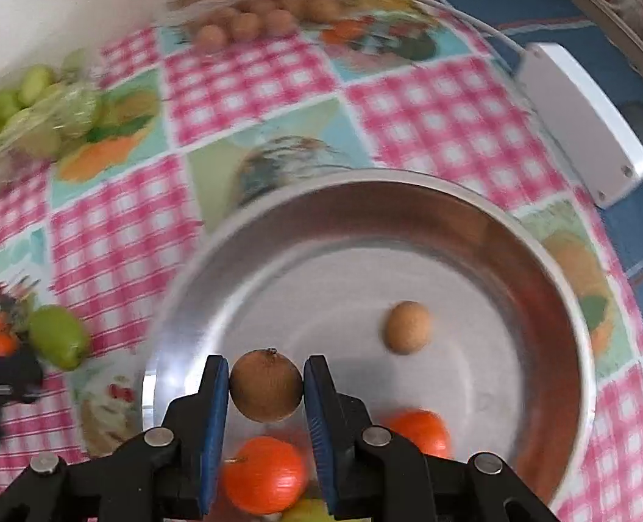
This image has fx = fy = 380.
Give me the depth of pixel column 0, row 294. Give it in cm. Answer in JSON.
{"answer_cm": 22.9}
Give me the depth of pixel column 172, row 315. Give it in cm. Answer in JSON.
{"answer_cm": 18.1}
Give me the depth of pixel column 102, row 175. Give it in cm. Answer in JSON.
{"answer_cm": 24.7}
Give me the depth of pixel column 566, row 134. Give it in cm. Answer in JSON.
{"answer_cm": 21.6}
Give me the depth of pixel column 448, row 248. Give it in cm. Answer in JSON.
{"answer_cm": 20.2}
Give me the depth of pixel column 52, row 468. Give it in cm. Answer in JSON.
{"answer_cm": 5.2}
